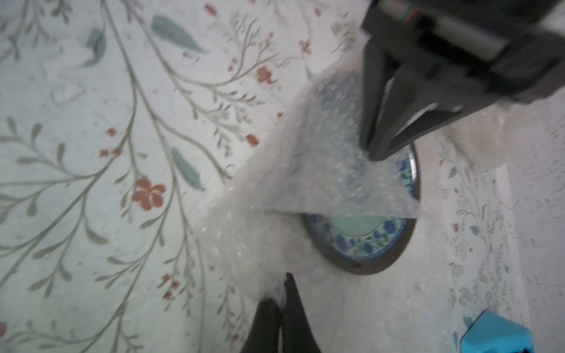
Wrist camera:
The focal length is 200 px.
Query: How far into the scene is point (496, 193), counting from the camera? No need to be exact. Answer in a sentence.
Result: Its depth is about 35 cm.
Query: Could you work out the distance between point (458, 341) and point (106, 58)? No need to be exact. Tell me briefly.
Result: Looks like 43 cm.
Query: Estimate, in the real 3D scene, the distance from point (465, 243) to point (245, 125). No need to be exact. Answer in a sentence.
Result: They're about 34 cm apart.
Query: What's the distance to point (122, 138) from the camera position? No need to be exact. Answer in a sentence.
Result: The depth is 10 cm.
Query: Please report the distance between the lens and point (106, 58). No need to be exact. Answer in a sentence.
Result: The depth is 10 cm.
